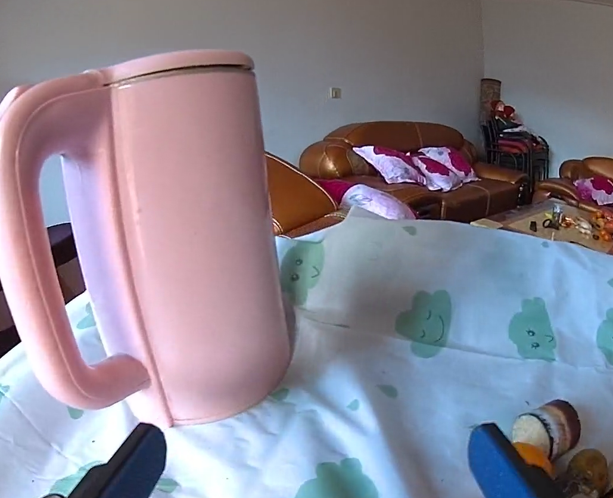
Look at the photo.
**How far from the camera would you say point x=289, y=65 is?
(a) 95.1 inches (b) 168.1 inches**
(a) 95.1 inches

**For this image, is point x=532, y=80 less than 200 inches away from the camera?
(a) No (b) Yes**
(b) Yes

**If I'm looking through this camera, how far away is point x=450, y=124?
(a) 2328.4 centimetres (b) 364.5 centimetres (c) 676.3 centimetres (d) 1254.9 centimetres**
(b) 364.5 centimetres

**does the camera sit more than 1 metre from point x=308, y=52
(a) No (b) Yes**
(b) Yes

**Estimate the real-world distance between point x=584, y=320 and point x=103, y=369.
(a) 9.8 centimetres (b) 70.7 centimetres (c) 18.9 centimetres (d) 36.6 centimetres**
(d) 36.6 centimetres

